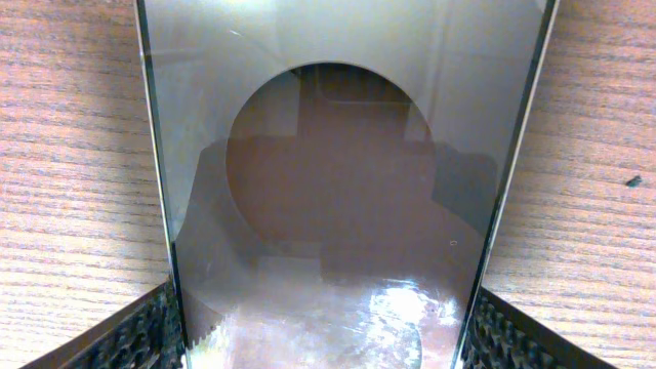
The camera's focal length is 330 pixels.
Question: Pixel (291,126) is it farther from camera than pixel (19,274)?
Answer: No

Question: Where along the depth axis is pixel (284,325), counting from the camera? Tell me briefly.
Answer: Estimated at 9 cm.

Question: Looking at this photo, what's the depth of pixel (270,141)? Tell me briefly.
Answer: Around 7 cm.

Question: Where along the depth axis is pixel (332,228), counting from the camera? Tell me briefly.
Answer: Maybe 8 cm.

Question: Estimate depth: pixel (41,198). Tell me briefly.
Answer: I'd estimate 9 cm.

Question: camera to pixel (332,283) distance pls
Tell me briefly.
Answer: Estimated at 9 cm.

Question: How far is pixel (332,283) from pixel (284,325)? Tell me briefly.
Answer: My estimate is 2 cm.

